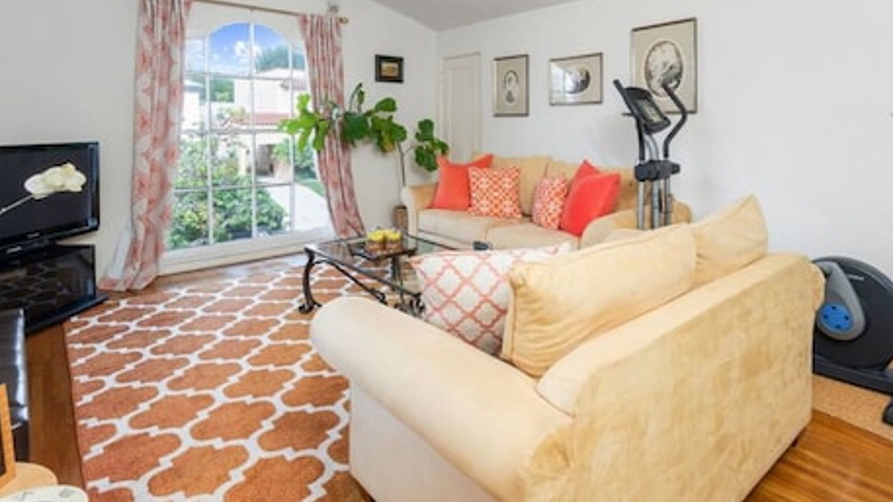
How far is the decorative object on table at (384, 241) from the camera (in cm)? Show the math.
Edges: (363, 246), (404, 246)
Physical size ≈ 25.4 cm
Apparent size = 404 - 363 = 41 px
Focal length ≈ 530 px
Distance from the camera = focal length * physical size / apparent size = 530 * 25.4 / 41 = 328.3 cm
